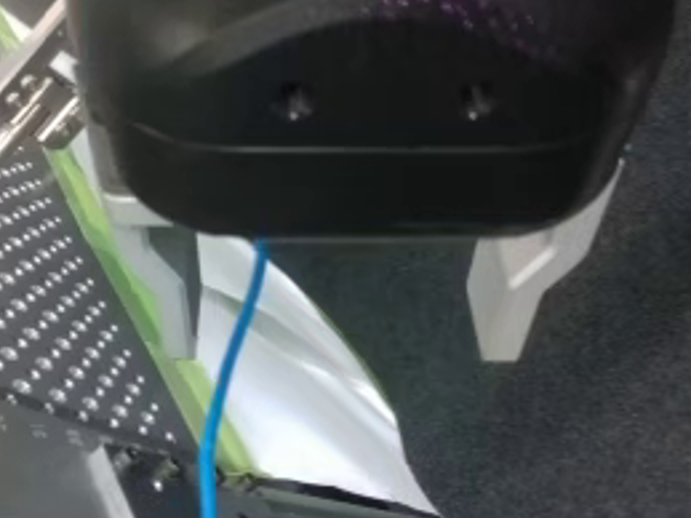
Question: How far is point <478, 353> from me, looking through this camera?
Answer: 78.4 cm

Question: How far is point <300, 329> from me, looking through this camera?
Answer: 78.9 cm

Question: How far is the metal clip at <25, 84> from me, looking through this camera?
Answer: 24.5 cm

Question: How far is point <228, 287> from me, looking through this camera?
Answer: 69.2 cm

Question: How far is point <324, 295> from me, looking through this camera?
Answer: 94.9 cm

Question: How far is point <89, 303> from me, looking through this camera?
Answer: 45.1 cm

